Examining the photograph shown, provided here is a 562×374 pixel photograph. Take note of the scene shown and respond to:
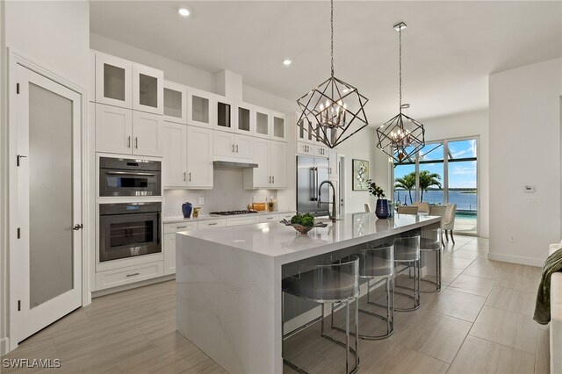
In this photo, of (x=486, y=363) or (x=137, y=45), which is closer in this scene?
(x=486, y=363)

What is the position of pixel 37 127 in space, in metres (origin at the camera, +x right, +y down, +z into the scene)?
(-2.13, -0.52, 2.53)

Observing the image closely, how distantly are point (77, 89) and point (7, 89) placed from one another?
2.63 ft

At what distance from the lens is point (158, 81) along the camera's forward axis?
379 cm

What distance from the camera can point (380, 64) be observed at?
14.9ft

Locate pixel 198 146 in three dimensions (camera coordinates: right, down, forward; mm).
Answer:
(-1213, -603, 4277)

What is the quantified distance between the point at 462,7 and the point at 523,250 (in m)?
3.88

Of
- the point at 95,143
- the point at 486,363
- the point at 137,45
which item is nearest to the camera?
the point at 486,363

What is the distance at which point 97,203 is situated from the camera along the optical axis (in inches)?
126

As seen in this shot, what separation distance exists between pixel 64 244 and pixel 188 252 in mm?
1462

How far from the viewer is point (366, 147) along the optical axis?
348 inches

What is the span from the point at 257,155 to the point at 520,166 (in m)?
4.31

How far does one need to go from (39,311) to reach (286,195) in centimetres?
391

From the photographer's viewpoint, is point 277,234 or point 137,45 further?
point 137,45

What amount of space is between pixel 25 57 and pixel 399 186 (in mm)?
8800

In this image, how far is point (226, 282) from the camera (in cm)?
191

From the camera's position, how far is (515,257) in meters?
4.73

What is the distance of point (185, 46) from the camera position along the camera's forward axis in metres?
3.97

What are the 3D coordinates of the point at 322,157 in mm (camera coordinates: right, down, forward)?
(886, -625, 6152)

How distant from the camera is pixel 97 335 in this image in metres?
2.40

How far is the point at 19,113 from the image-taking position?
233cm

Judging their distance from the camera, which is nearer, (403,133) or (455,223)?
(403,133)

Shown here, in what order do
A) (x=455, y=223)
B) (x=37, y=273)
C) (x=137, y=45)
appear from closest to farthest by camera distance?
(x=37, y=273) < (x=137, y=45) < (x=455, y=223)
